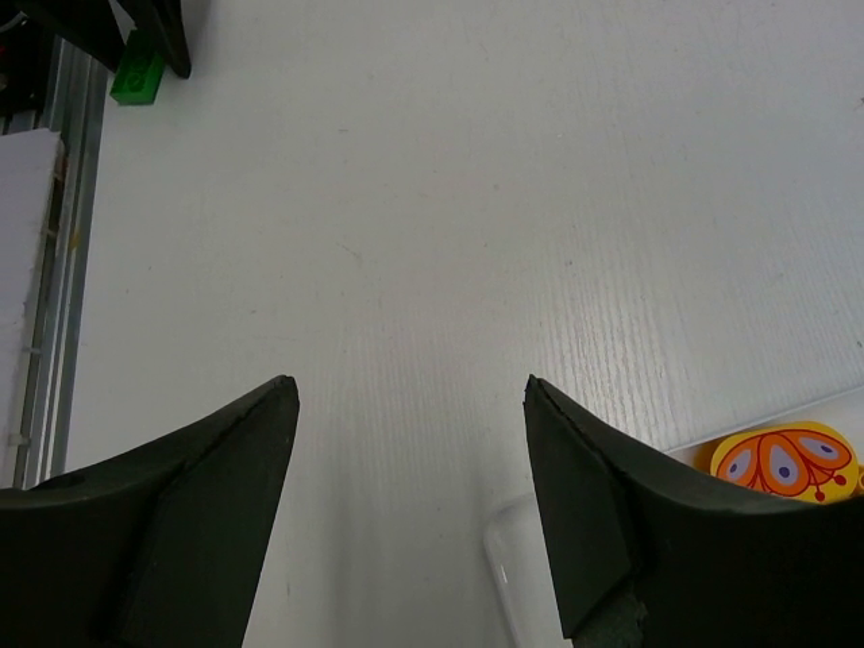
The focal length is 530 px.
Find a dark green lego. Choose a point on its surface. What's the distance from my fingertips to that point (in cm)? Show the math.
Where the fingertips would meet: pixel (410, 391), depth ≈ 14.9 cm
Dark green lego: pixel (139, 73), depth ≈ 41.7 cm
Forward = object depth - fingertip depth = 41.7 - 14.9 = 26.8 cm
Right of the fingertips ≈ -22.7 cm
Down from the fingertips ≈ -22.3 cm
Total distance = √(forward² + right² + down²) = √(26.8² + (-22.7)² + (-22.3)²) = 41.6 cm
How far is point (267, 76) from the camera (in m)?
0.406
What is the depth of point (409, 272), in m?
0.339
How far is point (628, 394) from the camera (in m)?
0.294
